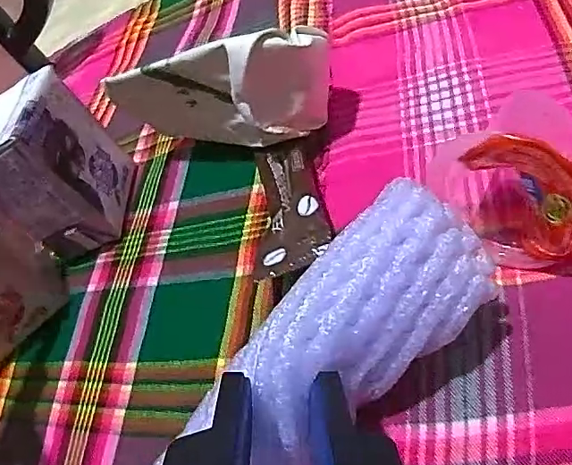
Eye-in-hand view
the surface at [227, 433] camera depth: 3.8 in
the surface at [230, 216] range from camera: 8.4 in
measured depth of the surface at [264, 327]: 5.2 in
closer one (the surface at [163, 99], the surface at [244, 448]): The surface at [244, 448]
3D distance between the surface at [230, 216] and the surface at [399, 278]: 4.0 in
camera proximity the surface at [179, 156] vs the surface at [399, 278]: The surface at [399, 278]
